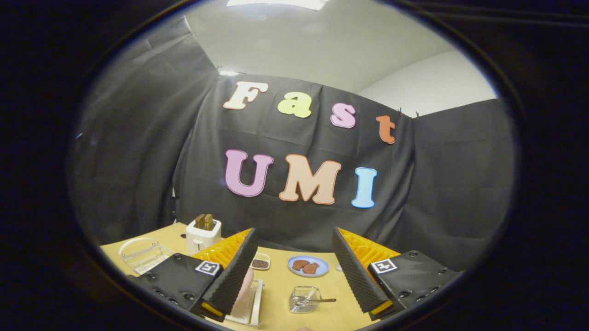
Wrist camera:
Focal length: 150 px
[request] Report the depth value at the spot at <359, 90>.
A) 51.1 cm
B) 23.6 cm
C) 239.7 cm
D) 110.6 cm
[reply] C
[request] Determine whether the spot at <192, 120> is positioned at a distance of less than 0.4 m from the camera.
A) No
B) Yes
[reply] A
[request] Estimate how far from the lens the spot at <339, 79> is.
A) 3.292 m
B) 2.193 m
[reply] B
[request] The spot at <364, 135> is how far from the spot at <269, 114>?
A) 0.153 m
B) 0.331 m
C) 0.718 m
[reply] C
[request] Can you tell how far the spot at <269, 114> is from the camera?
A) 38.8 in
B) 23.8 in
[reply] A
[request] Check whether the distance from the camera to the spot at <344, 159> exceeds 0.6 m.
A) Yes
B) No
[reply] A
